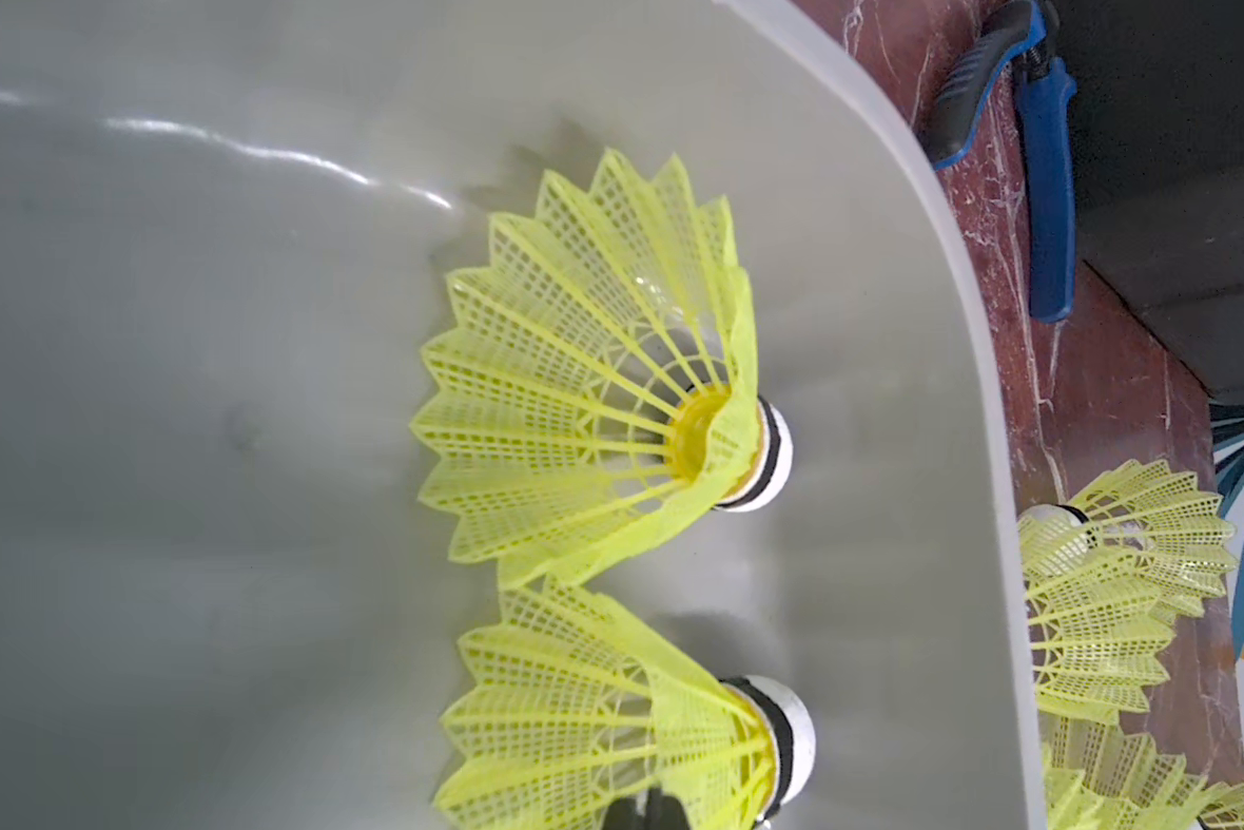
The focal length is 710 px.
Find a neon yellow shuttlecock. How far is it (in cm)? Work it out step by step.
Pixel: (1096, 634)
Edge pixels: (1091, 553), (1111, 723)
Apparent size = √((1111 - 1091)² + (723 - 553)²) = 171 px
True size ≈ 5.1 cm
Distance from the camera = focal length · true size / apparent size = 710 · 5.1 / 171 = 21.2 cm
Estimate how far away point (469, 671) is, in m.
0.127
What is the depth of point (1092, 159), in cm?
32.4
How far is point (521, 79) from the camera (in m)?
0.107
